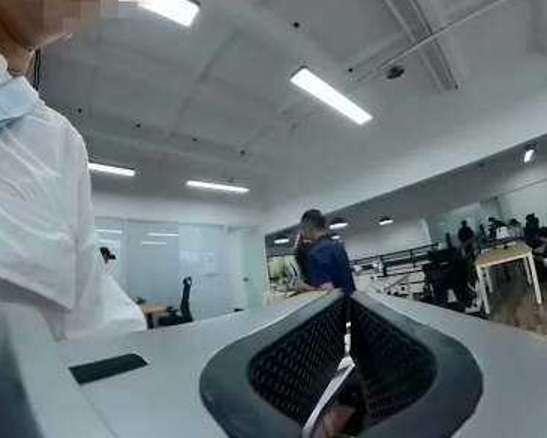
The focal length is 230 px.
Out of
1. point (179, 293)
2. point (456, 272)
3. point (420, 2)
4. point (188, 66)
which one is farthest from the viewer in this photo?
point (179, 293)

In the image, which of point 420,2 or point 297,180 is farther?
point 297,180

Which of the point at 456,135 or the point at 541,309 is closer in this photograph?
the point at 541,309

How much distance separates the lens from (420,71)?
7.389 ft

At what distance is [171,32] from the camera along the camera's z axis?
1985 millimetres

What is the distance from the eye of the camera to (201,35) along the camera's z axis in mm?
2047

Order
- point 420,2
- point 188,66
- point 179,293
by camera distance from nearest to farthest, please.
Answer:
point 420,2 < point 188,66 < point 179,293

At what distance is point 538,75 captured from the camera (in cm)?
121.1

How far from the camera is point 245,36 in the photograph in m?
2.08

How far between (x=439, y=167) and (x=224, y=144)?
395.2 centimetres

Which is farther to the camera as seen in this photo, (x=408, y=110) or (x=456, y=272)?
(x=408, y=110)

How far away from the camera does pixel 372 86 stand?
2.70 metres

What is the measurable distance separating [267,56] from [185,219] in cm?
354.8

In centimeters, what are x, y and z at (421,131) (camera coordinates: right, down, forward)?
(222.5, -132.8, 276.5)

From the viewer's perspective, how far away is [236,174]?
5.56 metres

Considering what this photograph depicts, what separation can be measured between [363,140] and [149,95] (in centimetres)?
351.5

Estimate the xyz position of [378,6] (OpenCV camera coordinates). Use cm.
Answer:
(90.6, -214.6, 150.1)

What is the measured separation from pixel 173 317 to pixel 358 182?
391.9 cm

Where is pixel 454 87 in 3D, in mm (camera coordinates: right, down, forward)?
(2554, -1905, 2211)

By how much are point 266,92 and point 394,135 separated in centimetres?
217.8

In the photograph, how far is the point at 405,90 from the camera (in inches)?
105.77

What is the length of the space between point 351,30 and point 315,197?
316.9 centimetres

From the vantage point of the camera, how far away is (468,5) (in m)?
1.10
